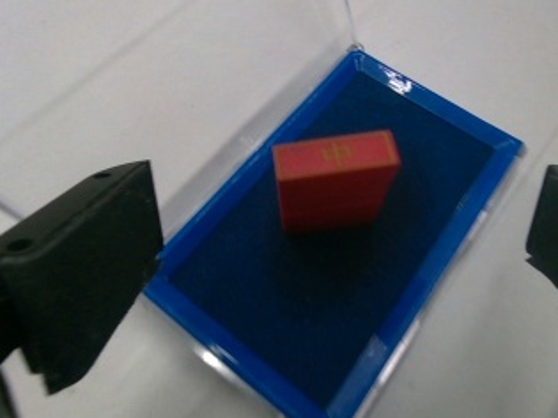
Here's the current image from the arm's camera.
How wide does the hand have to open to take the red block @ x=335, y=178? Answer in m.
0.033 m.
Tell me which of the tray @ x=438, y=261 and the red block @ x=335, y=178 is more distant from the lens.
The tray.
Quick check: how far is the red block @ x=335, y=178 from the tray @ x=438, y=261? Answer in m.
0.053 m.
